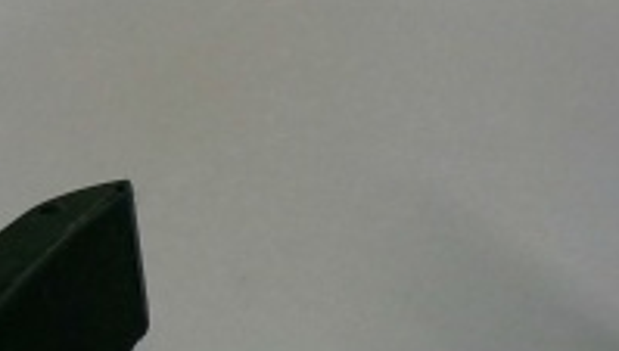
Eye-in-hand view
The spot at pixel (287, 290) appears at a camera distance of 17.4 cm.
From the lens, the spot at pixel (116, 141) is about 23.3 cm away.
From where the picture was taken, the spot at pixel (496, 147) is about 17.6 cm away.
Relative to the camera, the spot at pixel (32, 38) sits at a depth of 29.1 cm.
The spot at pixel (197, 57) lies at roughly 24.6 cm from the camera.
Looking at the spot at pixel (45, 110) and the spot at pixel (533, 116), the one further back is the spot at pixel (45, 110).
